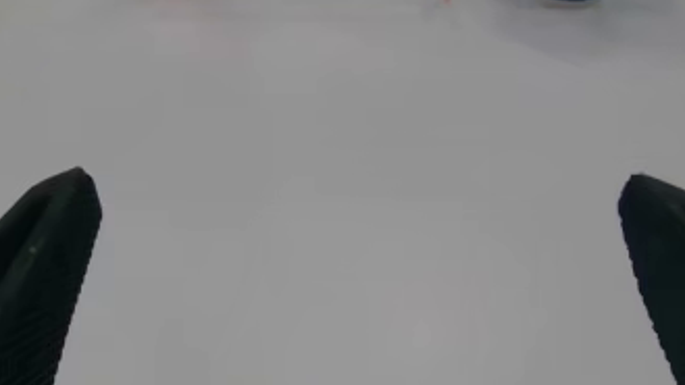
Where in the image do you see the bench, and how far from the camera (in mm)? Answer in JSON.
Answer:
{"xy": [336, 217], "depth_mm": 330}

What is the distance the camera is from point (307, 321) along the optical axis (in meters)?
0.282

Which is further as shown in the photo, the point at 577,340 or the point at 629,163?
the point at 629,163

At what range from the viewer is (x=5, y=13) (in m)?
0.465

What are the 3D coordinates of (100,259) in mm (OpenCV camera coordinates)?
(-110, 30, 300)

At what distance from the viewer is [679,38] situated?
1.569ft

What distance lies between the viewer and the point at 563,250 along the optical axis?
321 millimetres

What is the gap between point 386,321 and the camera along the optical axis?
11.19 inches

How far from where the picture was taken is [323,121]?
0.388 m

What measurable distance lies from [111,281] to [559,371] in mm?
192

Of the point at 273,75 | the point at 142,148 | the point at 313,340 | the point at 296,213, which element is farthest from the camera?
the point at 273,75

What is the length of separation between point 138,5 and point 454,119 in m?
0.245

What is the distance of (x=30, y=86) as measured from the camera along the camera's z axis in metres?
0.401

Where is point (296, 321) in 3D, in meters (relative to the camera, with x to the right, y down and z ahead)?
(-0.019, 0.054, 0.282)

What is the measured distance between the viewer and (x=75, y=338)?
0.879 ft

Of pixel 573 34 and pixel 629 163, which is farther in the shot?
pixel 573 34

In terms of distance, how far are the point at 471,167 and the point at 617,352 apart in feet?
0.406

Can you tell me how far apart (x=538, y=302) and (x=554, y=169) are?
95 millimetres
